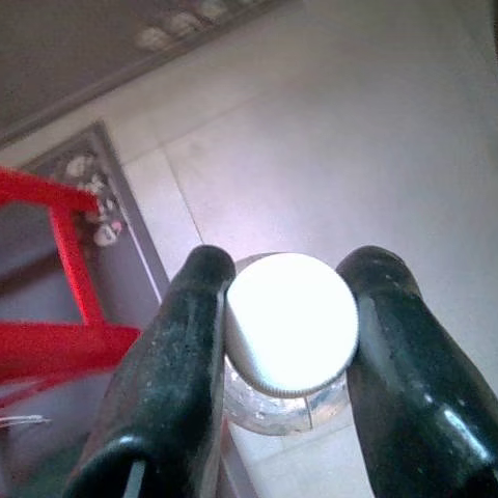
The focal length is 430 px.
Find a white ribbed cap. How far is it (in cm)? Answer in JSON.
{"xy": [291, 308], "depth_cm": 8.0}
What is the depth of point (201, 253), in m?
0.093
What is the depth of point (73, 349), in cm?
57.1
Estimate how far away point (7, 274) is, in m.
0.809
